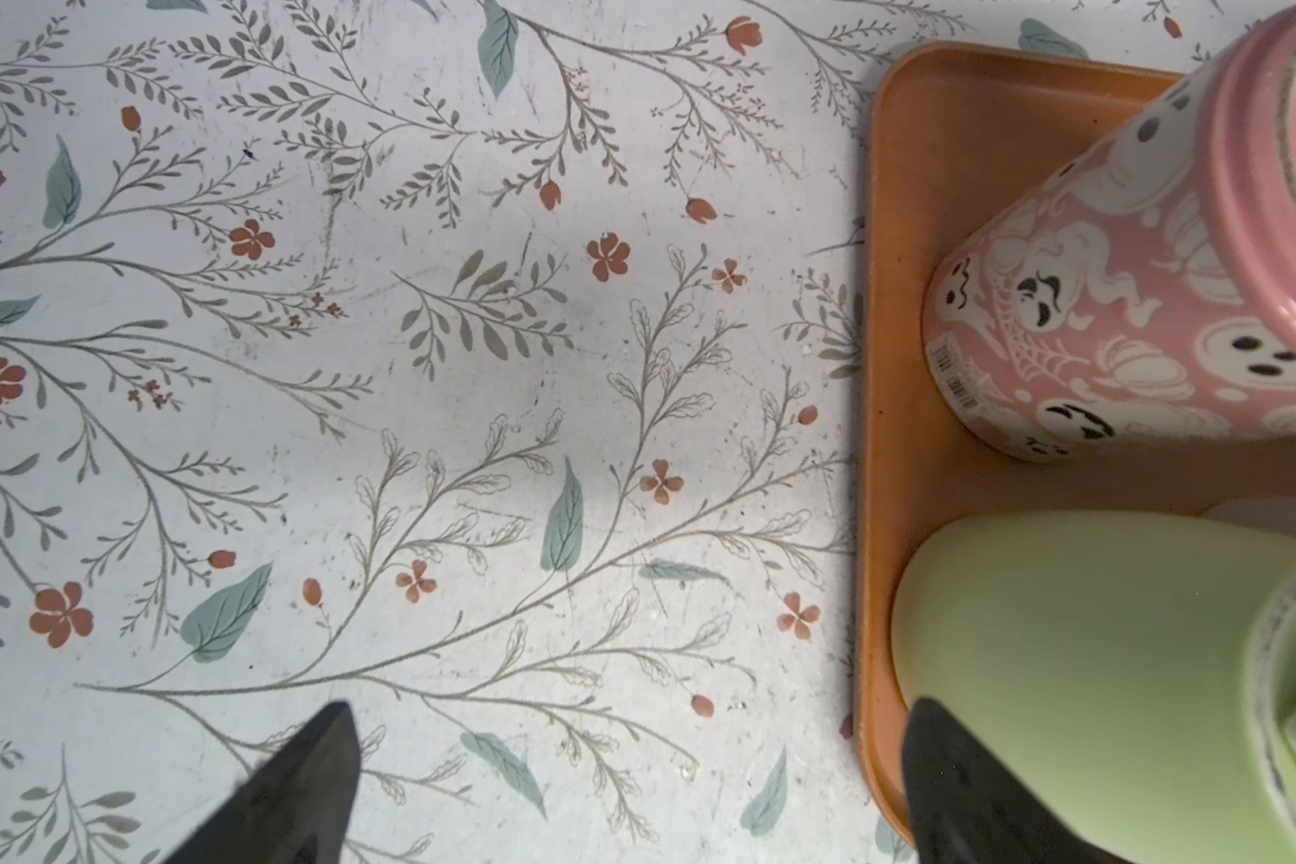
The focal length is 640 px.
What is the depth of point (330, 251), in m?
0.229
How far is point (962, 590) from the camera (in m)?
0.185
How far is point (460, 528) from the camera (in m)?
0.214
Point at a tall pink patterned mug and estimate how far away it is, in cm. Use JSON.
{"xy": [1268, 269], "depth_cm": 12.3}
